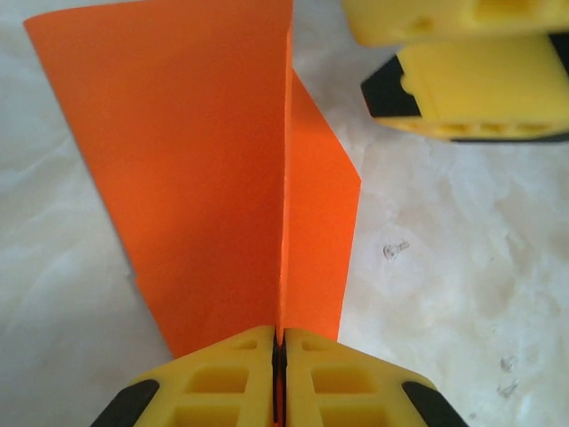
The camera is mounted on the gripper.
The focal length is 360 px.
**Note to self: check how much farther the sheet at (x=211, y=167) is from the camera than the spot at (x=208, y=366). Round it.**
2 in.

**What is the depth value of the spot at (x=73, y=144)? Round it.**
4 in.

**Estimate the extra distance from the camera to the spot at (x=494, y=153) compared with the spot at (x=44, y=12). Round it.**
3 in.

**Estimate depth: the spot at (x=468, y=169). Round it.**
7 in.

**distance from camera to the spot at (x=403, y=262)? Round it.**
6 in.

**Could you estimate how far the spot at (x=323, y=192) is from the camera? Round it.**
6 in.

